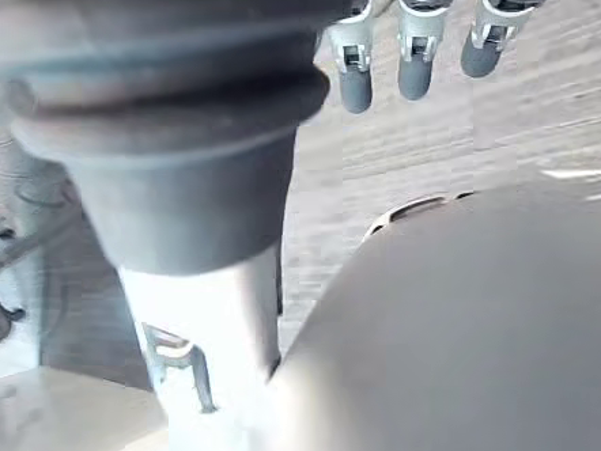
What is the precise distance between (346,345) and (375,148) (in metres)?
0.576

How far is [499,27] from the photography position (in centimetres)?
14.8

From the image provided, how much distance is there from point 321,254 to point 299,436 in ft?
2.171

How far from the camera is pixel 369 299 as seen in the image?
0.111 meters

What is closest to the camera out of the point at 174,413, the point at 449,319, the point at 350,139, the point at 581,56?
the point at 174,413

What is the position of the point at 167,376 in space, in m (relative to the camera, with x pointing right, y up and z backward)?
(-0.021, -0.024, -0.068)

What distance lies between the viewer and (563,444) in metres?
0.074

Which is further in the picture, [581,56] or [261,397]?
[581,56]

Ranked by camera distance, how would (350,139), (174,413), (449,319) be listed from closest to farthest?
(174,413), (449,319), (350,139)

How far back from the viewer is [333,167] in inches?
27.27

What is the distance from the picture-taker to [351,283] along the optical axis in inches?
4.68

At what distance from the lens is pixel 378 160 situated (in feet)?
2.109

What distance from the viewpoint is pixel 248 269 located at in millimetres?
60

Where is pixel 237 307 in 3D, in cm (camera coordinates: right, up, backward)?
(-0.9, -1.2, -6.2)

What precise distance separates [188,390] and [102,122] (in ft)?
0.147

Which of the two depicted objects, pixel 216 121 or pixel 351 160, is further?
pixel 351 160

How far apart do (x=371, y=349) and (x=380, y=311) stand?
0.013 meters

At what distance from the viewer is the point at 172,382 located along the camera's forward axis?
0.069 metres

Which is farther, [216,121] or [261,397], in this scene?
[261,397]

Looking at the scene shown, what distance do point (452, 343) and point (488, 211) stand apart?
4.3 cm

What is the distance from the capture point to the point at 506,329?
9.5cm

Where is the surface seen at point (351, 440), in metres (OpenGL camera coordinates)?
(0.010, -0.040, -0.078)

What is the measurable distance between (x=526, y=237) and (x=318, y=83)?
0.079m
